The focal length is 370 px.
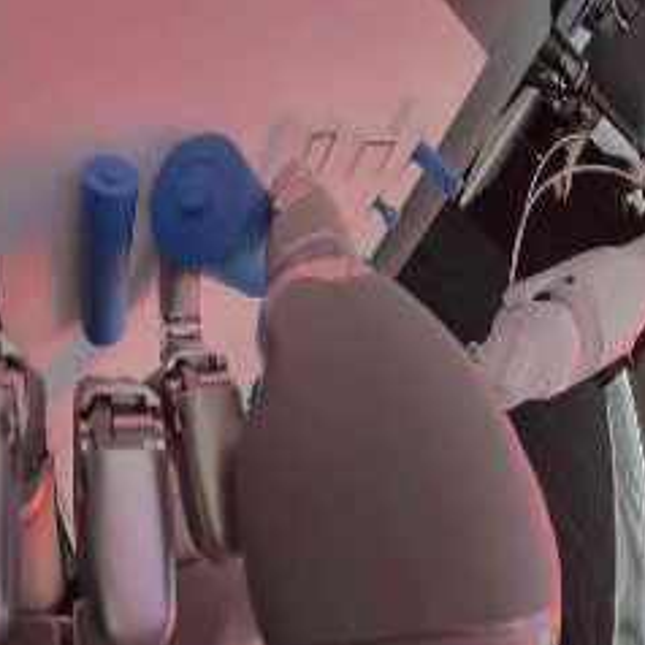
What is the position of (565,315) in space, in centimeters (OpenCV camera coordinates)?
(27.3, -0.8, 36.6)

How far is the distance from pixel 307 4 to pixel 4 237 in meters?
0.109

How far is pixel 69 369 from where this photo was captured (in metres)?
0.116

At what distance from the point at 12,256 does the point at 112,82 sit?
45 millimetres

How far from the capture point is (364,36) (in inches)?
5.57

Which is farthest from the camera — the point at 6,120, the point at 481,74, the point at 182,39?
the point at 481,74

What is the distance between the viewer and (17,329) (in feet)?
0.277

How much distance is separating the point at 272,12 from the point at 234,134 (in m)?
0.036

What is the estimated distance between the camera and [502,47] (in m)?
0.338

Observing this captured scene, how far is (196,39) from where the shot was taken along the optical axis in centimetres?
8.3

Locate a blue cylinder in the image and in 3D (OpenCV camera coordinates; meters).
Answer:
(107,245), at (-0.053, -0.016, 0.080)

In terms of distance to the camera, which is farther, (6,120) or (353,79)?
(353,79)

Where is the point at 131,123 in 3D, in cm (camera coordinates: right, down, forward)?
(-4.9, -4.3, 8.2)

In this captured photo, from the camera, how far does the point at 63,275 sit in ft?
0.298

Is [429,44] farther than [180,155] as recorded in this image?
Yes

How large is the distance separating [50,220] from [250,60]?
0.236 feet

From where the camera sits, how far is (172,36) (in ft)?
0.250

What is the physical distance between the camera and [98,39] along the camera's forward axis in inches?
2.40
